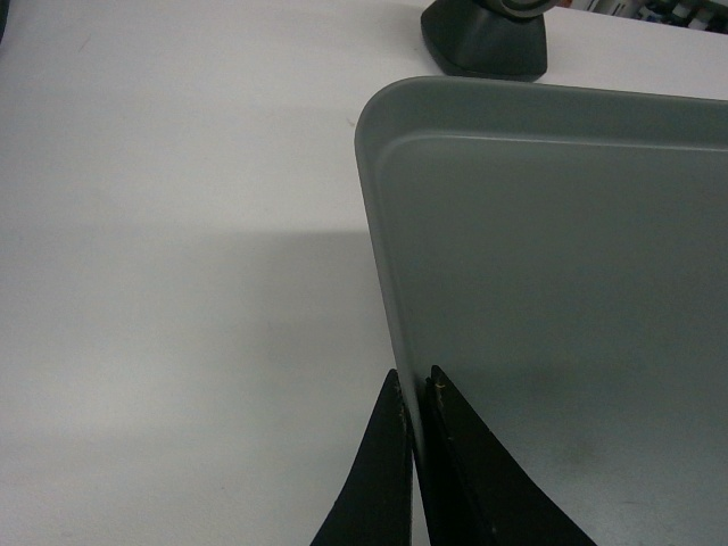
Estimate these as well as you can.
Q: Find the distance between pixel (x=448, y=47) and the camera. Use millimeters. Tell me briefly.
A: 345 mm from the camera.
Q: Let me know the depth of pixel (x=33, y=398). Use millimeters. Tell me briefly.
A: Estimated at 167 mm.
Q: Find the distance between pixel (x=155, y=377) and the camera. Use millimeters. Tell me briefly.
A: About 181 mm from the camera.
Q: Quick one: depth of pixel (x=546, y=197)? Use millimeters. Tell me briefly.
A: Depth: 151 mm.
